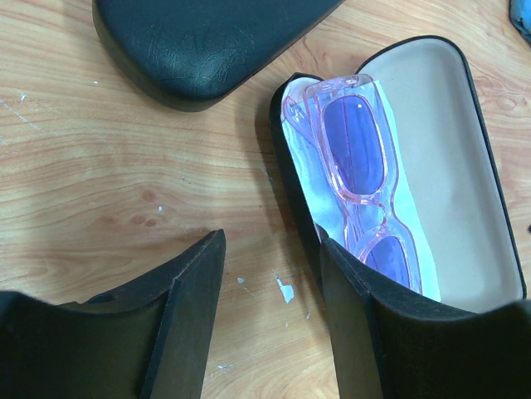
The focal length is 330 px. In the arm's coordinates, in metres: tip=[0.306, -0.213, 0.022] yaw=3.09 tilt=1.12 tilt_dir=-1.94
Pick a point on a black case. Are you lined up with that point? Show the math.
Black case: at (187, 51)
Going straight down, the gripper lands at: (251, 243)
Gap right in the image ≈ -0.050 m
Gap up in the image ≈ 0.068 m
Image right, in the arm's axes = (cos(yaw), sin(yaw)) = (cos(3.09), sin(3.09)) = (-0.999, 0.052)
Image up, in the arm's axes = (-sin(yaw), cos(yaw)) = (-0.052, -0.999)
Move = gap right × image right + gap up × image up = -0.050 × (-0.999, 0.052) + 0.068 × (-0.052, -0.999) = (0.046, -0.071) m
Target = tip + move = (0.306, -0.213) + (0.046, -0.071) = (0.352, -0.284) m
Length of the move = √(0.046² + (-0.071)²) = 0.085 m
Lined up (within 0.02 m)? 0.085 ≥ 0.02, so no
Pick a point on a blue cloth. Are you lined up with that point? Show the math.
Blue cloth: at (517, 14)
Going straight down, the gripper lands at: (251, 243)
Gap right in the image ≈ 0.318 m
Gap up in the image ≈ 0.263 m
Image right, in the arm's axes = (cos(yaw), sin(yaw)) = (cos(3.09), sin(3.09)) = (-0.999, 0.052)
Image up, in the arm's axes = (-sin(yaw), cos(yaw)) = (-0.052, -0.999)
Move = gap right × image right + gap up × image up = 0.318 × (-0.999, 0.052) + 0.263 × (-0.052, -0.999) = (-0.331, -0.246) m
Target = tip + move = (0.306, -0.213) + (-0.331, -0.246) = (-0.025, -0.459) m
Length of the move = √((-0.331)² + (-0.246)²) = 0.412 m
Lined up (within 0.02 m)? 0.412 ≥ 0.02, so no
